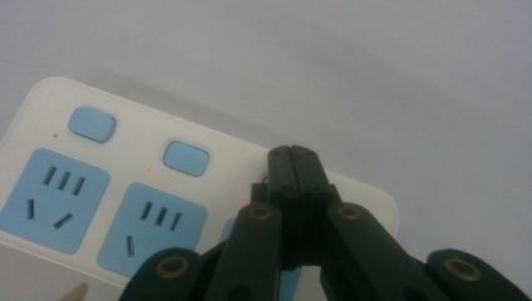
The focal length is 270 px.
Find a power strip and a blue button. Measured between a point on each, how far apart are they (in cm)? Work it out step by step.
Power strip: at (126, 181), depth ≈ 11.0 cm
Blue button: at (90, 123), depth ≈ 11.3 cm
Gap across the image ≈ 2.9 cm
Depth gap = 11.3 − 11.0 = 0.3 cm
Straight-line distance = √(gap across the image² + depth gap²) = √(2.9² + 0.3²) = 2.9 cm
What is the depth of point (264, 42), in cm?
15.6
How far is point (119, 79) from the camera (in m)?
0.149
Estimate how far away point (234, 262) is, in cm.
5.4
